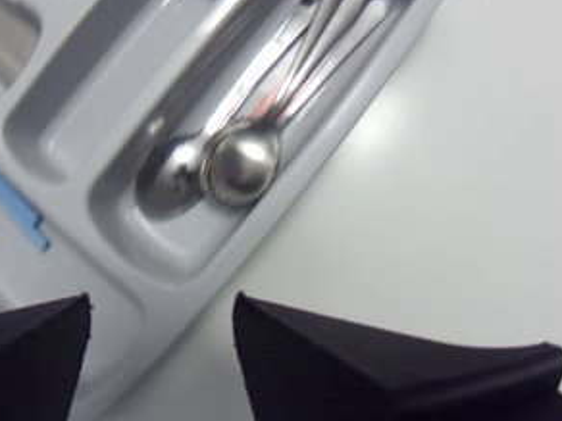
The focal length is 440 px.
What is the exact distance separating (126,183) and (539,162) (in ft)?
0.714

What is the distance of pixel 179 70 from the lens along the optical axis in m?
0.167

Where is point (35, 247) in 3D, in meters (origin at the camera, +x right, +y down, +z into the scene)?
(-0.126, 0.020, 0.202)

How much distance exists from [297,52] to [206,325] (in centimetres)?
13.9

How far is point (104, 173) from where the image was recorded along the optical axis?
16.8 cm

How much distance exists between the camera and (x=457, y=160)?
8.26 inches

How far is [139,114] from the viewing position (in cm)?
16.6

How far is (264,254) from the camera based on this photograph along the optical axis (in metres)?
0.207

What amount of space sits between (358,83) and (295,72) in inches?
1.43

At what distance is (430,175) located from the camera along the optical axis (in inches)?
8.24

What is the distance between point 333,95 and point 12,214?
0.174 meters

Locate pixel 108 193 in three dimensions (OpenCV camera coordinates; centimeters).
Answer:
(-7.5, -0.7, 18.1)

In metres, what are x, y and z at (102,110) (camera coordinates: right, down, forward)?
(-0.084, -0.049, 0.194)

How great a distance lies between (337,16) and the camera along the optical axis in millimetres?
203

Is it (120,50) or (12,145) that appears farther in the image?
(120,50)

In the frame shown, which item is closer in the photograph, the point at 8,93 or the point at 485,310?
the point at 8,93

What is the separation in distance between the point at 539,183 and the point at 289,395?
0.199 m

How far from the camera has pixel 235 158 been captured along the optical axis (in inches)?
7.41

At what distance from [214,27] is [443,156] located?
126 mm

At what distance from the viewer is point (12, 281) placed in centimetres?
20.1
